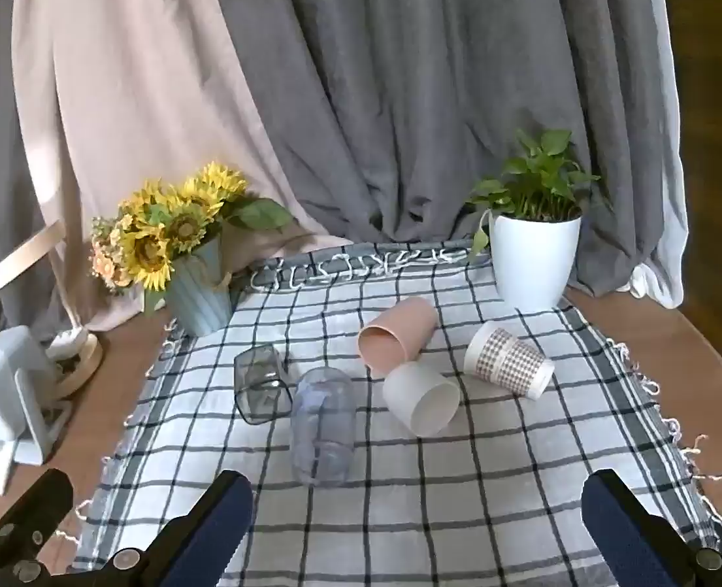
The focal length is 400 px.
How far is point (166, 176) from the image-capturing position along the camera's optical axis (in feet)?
2.179

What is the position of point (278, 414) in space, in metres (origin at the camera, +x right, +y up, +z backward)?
(-0.104, -0.145, -0.473)

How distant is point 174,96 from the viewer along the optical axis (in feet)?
1.917

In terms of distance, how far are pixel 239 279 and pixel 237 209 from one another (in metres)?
0.165

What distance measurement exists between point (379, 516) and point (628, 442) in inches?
10.88

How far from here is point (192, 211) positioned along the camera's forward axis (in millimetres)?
535

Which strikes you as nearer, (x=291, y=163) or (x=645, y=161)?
(x=645, y=161)

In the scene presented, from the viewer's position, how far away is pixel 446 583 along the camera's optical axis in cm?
26.2

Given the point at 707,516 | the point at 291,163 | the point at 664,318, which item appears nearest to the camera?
the point at 707,516

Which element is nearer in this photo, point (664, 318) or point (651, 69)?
point (651, 69)

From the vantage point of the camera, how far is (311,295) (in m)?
0.714

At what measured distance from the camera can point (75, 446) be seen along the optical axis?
47.9 cm

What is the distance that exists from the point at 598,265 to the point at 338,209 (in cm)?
48.3

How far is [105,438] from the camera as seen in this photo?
486mm

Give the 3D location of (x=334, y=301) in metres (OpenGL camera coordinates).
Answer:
(-0.045, -0.013, -0.682)

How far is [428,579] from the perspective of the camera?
268 millimetres

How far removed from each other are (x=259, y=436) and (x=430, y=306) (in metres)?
0.280

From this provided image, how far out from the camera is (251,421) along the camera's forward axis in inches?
18.46

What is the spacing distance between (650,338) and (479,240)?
298 mm

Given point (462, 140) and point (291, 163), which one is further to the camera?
point (291, 163)

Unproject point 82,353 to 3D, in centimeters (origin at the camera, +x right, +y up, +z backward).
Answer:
(-55.2, -9.0, -64.8)

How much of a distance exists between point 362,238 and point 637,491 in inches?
24.04

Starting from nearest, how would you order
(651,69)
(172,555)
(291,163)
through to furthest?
1. (172,555)
2. (651,69)
3. (291,163)
